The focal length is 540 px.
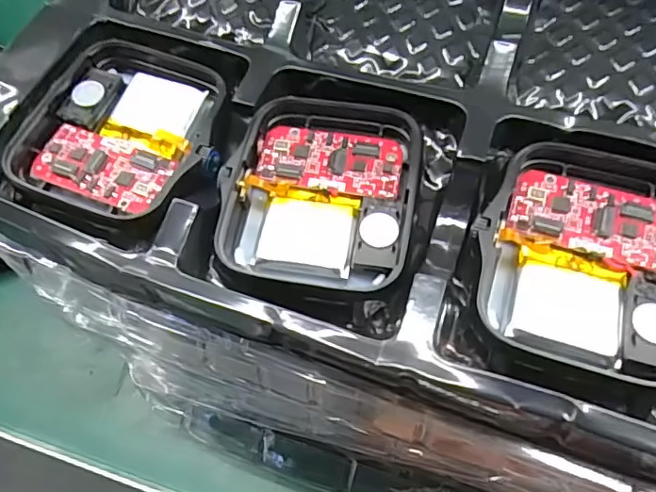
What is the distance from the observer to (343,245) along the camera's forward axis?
10.5 cm

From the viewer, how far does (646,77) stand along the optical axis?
0.379 feet

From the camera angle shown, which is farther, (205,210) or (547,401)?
(205,210)

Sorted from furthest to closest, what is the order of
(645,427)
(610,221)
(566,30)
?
(566,30)
(610,221)
(645,427)

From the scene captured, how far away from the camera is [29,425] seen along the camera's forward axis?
0.219 m

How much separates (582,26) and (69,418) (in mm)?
226

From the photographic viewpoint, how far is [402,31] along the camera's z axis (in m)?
0.130

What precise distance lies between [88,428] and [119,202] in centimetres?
14.5

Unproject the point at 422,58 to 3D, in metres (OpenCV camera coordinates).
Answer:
(0.022, -0.044, 0.127)

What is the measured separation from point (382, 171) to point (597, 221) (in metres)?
0.042

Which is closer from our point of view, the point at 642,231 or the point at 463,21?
the point at 642,231

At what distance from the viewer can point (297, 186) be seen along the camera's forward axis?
0.363 ft

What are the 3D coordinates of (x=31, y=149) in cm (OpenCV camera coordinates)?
(-6.4, -2.1, 11.6)

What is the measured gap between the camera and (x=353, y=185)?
11.0 cm

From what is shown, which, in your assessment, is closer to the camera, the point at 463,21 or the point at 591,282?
the point at 591,282

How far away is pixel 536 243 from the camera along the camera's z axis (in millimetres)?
100

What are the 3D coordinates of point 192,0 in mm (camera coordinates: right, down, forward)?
(-35, -64, 141)

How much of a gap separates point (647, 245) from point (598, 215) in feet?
0.033

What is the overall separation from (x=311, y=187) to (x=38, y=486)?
905 mm

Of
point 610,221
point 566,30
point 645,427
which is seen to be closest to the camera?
point 645,427

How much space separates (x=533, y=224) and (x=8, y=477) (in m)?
0.945

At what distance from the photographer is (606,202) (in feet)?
0.334

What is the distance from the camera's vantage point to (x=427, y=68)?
126mm
